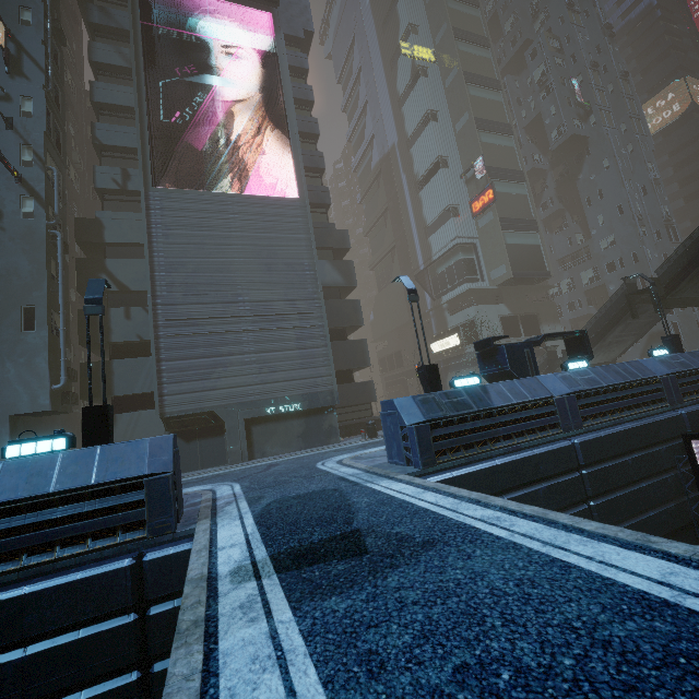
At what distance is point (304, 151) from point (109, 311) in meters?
17.7

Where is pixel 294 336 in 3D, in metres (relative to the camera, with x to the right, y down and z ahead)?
(-3.17, -0.72, 20.09)

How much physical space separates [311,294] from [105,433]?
1374 centimetres

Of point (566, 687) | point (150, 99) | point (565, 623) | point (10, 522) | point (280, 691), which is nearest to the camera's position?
point (566, 687)

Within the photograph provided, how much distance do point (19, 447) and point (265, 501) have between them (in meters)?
5.66

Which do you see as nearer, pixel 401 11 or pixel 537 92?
pixel 401 11

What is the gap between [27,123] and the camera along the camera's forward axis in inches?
744

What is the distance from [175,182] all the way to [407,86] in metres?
30.6

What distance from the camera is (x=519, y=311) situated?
126 feet

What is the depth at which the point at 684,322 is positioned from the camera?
41188 millimetres

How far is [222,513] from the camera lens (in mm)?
8227

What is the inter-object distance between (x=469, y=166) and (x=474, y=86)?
9.50m

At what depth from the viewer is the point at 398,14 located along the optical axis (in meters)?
43.9

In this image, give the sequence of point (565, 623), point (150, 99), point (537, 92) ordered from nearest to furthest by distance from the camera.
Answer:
point (565, 623) → point (150, 99) → point (537, 92)

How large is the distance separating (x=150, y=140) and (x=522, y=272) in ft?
139

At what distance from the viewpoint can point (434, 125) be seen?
131 feet

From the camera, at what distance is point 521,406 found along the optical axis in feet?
36.6

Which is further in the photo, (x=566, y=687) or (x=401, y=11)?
(x=401, y=11)

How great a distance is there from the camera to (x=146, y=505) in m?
7.15

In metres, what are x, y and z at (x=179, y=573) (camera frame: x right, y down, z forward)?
(-3.28, 4.33, 6.75)

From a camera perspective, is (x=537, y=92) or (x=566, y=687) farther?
(x=537, y=92)

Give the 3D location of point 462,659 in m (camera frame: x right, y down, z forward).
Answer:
(0.84, 2.31, 2.61)

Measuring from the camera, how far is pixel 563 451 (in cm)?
1077
